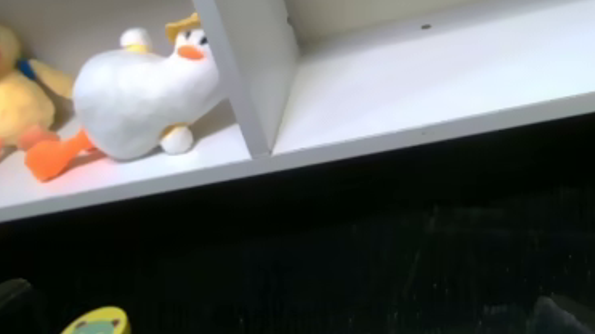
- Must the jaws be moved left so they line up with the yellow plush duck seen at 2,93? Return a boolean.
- True
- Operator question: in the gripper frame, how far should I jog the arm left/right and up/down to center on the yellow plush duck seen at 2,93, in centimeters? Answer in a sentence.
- Move the gripper 25.2 centimeters to the left and 10.8 centimeters down.
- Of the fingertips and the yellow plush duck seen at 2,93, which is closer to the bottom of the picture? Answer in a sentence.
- The fingertips are nearer the bottom of the picture than the yellow plush duck seen at 2,93.
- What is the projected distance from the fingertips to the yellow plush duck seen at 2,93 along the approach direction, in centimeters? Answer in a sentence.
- Only counting the approach direction, the yellow plush duck seen at 2,93 is forward of the fingertip plane by 33.0 centimeters.
